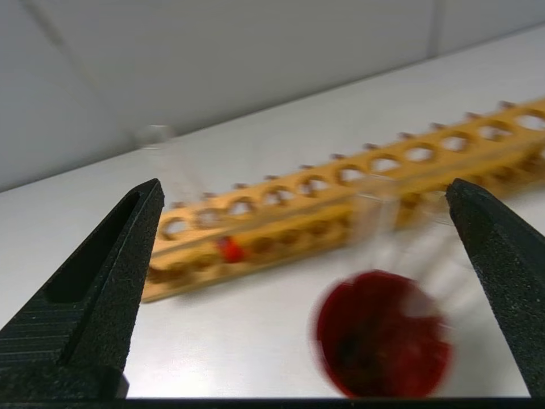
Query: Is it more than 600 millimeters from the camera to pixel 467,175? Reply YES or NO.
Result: NO.
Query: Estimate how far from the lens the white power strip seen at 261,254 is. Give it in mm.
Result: The camera can't see the white power strip from here.
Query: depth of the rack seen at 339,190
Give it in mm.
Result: Depth: 286 millimeters.
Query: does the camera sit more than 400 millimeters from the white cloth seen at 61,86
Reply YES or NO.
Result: No white cloth in view, so I can't say.
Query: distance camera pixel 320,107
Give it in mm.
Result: It's roughly 469 millimeters from the lens.
